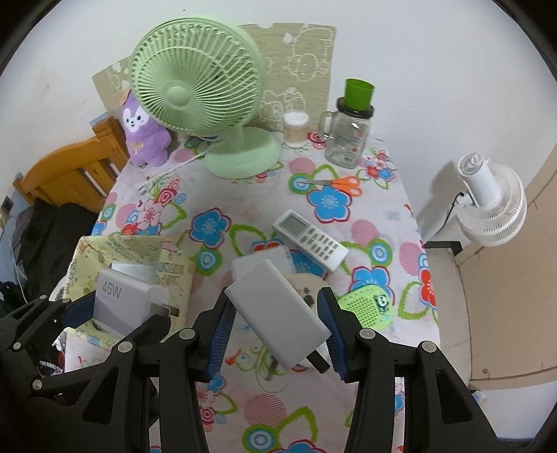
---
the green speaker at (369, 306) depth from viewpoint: 0.280 meters
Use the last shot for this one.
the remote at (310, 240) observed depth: 0.322 meters
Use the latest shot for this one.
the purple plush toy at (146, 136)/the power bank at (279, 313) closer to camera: the power bank
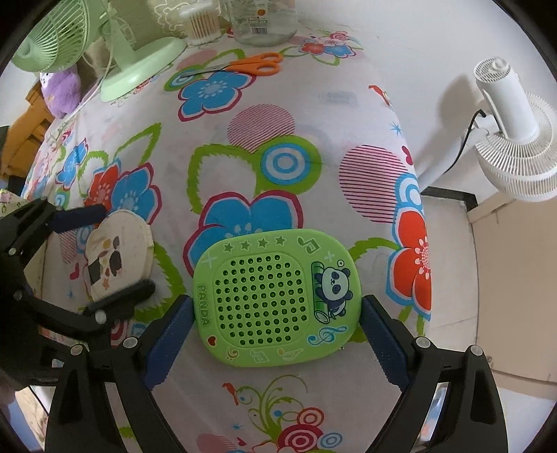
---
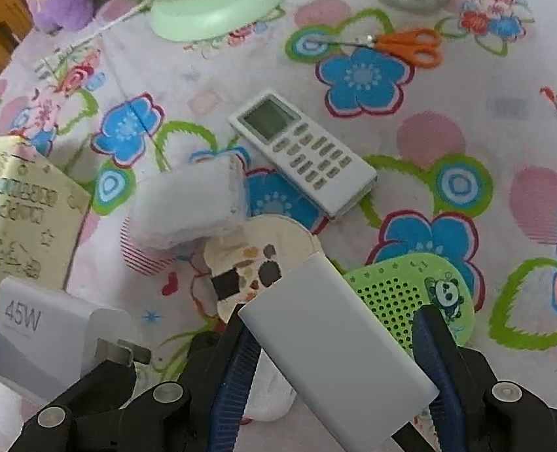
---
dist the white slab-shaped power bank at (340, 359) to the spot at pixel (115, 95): 0.385 meters
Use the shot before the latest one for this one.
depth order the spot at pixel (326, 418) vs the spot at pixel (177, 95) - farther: the spot at pixel (177, 95)
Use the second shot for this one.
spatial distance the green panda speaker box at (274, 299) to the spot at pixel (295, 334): 0.021 meters
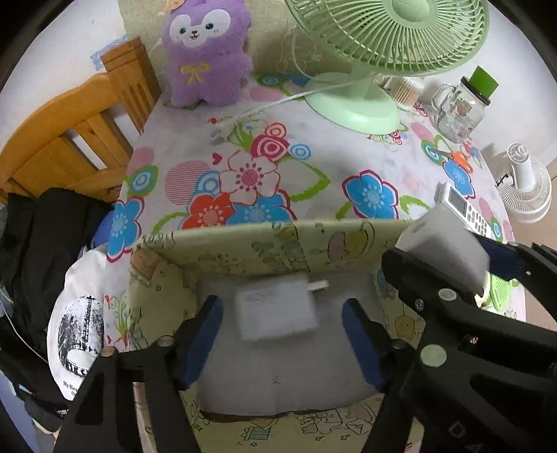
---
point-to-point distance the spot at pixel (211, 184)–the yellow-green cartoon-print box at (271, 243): 0.149 meters
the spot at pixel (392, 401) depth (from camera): 0.042 meters
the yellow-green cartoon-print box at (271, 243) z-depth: 0.115 meters
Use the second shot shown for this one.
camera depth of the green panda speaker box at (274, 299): 0.106 meters
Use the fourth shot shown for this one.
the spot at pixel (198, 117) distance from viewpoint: 0.265 meters
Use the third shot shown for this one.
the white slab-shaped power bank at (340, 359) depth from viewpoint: 0.085 meters
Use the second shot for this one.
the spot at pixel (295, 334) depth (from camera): 0.101 meters
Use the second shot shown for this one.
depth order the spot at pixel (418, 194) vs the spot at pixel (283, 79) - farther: the spot at pixel (283, 79)
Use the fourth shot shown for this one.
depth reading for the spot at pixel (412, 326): 0.132 meters
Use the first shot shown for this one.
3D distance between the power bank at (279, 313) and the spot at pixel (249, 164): 0.379 meters
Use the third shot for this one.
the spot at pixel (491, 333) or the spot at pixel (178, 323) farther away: the spot at pixel (178, 323)
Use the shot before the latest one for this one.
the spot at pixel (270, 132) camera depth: 0.295 meters
